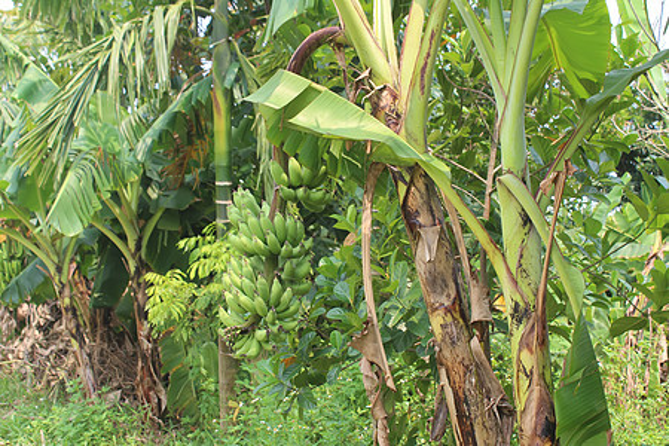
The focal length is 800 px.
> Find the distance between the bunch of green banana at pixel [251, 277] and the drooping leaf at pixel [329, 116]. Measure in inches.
roughly 28.1 in
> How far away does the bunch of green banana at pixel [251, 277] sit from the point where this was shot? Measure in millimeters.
roughly 3055 mm
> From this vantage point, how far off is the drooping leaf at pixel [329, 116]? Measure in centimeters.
roughly 274.2 cm
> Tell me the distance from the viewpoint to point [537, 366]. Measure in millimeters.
roughly 2580 mm
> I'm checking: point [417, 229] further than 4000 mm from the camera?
no
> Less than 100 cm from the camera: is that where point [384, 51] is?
no
